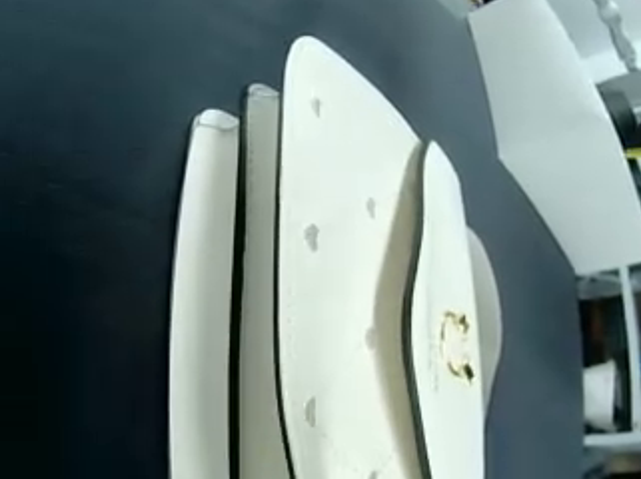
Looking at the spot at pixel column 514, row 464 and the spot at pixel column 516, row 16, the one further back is the spot at pixel column 516, row 16.
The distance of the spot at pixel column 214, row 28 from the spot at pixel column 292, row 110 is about 0.113 metres.
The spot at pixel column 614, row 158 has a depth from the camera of 0.399 metres.
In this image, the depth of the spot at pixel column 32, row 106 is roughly 0.125 metres.
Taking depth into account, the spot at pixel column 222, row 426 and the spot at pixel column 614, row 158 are 0.488 metres apart.
